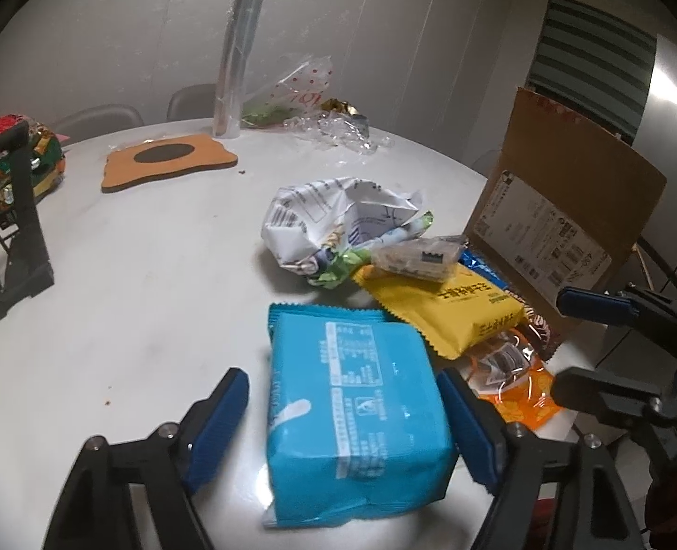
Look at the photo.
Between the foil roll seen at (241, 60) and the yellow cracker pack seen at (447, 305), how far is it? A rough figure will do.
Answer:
Roughly 50 cm.
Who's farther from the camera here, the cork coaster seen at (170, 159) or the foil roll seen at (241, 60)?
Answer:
Looks like the foil roll.
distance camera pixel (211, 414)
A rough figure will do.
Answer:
Depth: 8 cm.
